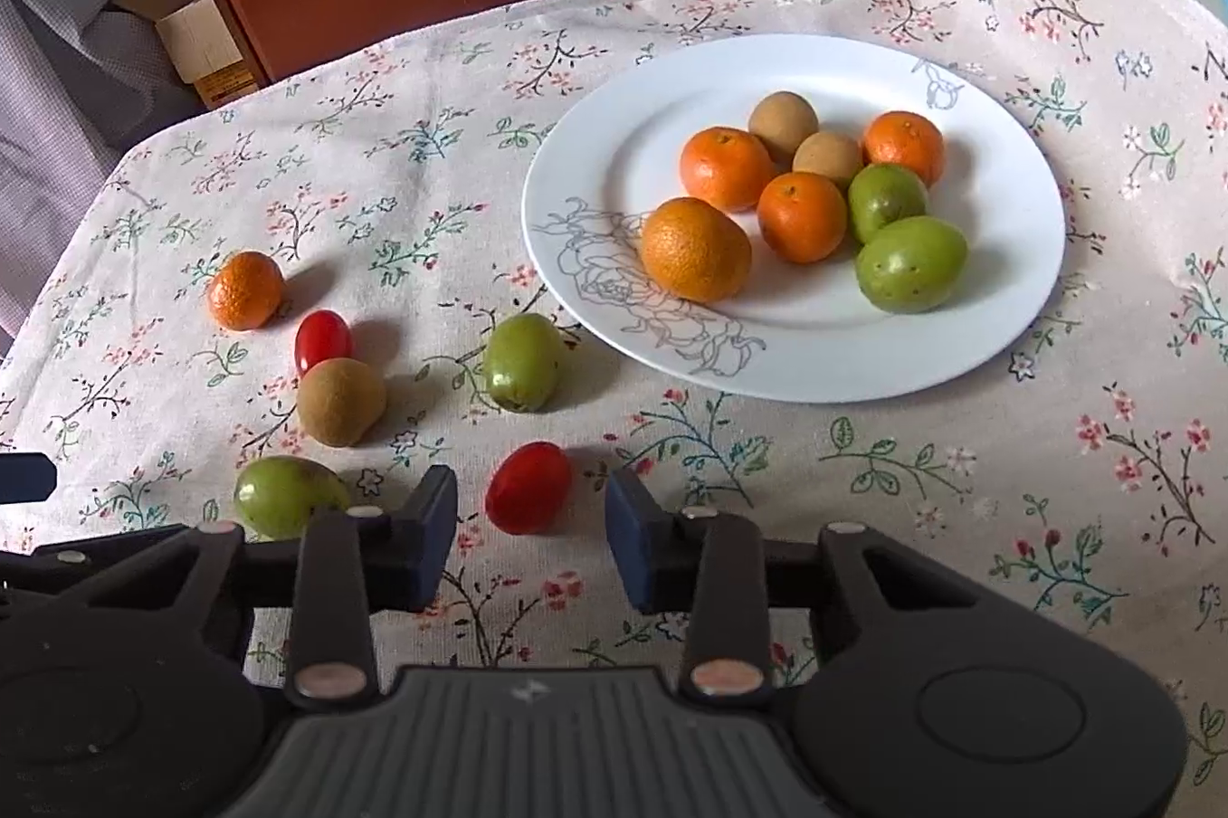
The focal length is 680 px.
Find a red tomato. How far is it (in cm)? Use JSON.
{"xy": [323, 339], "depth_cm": 23.3}
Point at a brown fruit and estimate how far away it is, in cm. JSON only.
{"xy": [340, 400], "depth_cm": 20.7}
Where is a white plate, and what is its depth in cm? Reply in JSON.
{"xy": [1016, 295], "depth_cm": 17.0}
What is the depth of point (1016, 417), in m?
0.16
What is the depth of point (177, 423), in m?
0.25
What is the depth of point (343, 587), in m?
0.07
